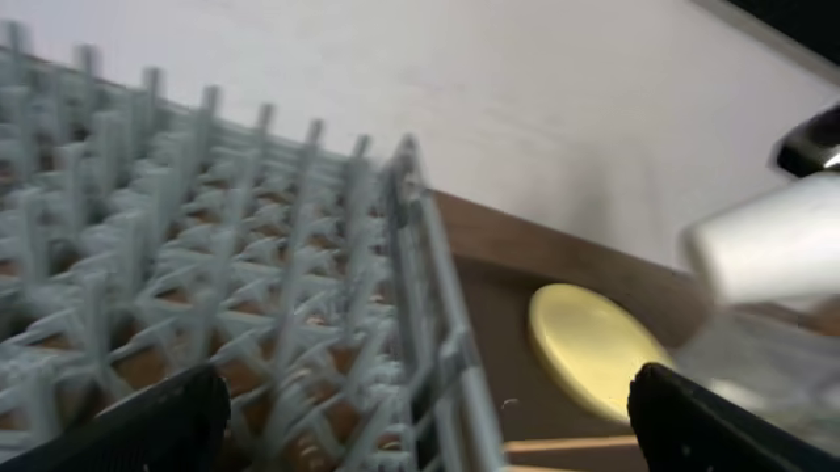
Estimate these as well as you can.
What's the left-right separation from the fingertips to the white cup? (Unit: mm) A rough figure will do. 217 right
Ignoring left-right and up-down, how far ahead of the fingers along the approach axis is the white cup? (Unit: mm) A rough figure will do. 168
